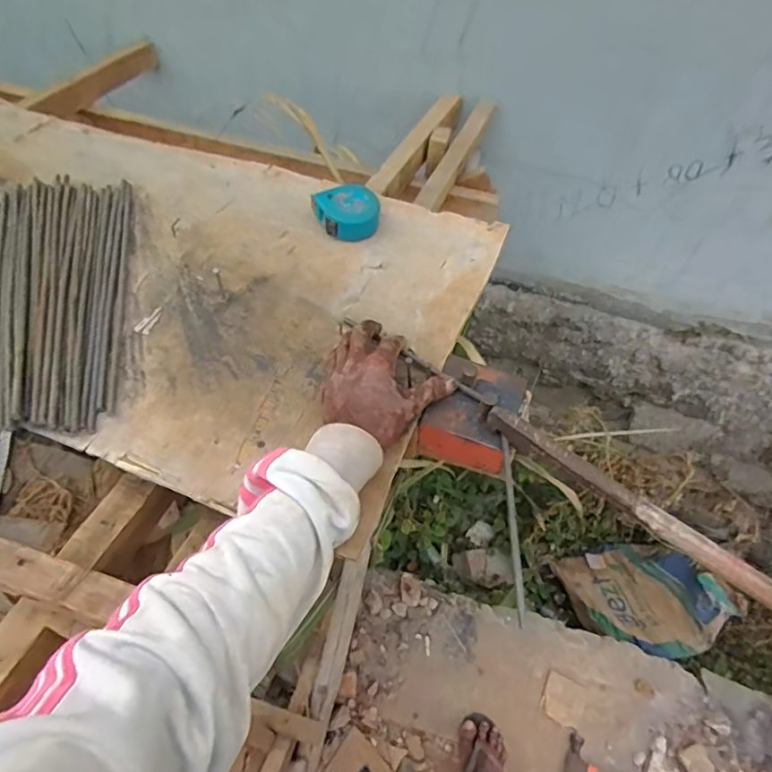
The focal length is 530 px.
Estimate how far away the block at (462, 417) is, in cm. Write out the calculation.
Edges: (486, 366), (454, 465)
True size ≈ 11.0 cm
Size in pixels = √((486 − 454)² + (465 − 366)²) = 104 px
Distance from the camera = focal length × true size / size in pixels = 530 × 11.0 / 104 = 56.1 cm
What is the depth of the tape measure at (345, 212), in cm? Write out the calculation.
Edges: (311, 208), (380, 208)
True size ≈ 9.2 cm
Size in pixels = 380 − 311 = 69 px
Distance from the camera = focal length × true size / size in pixels = 530 × 9.2 / 69 = 70.7 cm
